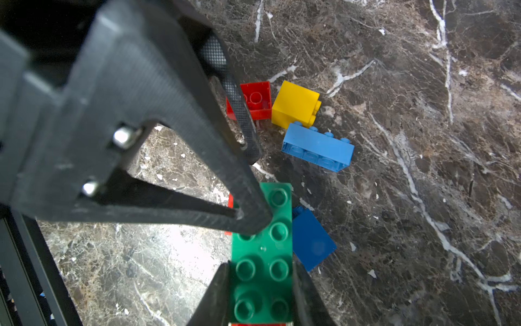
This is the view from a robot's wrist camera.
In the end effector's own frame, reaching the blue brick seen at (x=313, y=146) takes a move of 5 centimeters right, 3 centimeters up and 10 centimeters forward.
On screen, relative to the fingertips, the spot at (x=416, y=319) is lower.
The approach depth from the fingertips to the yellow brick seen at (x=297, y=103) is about 12 centimeters.
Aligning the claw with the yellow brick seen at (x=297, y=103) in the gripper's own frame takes 4 centimeters right and 6 centimeters up.
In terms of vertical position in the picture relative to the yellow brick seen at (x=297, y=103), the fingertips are further down.
